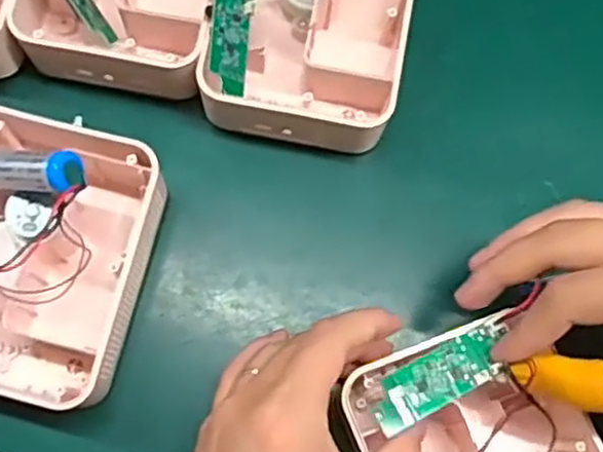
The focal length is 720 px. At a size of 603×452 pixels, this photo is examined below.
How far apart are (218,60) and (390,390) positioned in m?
0.176

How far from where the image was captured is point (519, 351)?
11.92 inches

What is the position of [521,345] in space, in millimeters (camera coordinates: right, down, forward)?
(91, 50, 301)

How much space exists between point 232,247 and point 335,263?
0.179 feet

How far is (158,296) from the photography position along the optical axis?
363 millimetres

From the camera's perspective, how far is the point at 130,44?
384 millimetres

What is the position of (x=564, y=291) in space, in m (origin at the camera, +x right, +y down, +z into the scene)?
(0.101, 0.025, 0.281)

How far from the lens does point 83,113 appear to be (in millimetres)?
383

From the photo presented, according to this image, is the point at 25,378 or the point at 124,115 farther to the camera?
the point at 124,115

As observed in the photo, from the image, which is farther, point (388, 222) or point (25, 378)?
point (388, 222)

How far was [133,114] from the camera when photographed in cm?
38.3

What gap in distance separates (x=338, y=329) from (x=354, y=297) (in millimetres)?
77

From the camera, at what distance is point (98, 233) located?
0.366 metres

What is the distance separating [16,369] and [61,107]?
0.461ft

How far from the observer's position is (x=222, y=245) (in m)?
0.373

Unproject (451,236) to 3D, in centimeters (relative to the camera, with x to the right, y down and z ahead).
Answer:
(8.0, 0.6, 39.2)

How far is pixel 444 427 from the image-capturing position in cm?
34.8

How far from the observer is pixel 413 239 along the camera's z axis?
38.9 cm

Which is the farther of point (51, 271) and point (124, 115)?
point (124, 115)

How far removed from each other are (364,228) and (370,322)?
8.7 cm

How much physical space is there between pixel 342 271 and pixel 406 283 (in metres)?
0.035
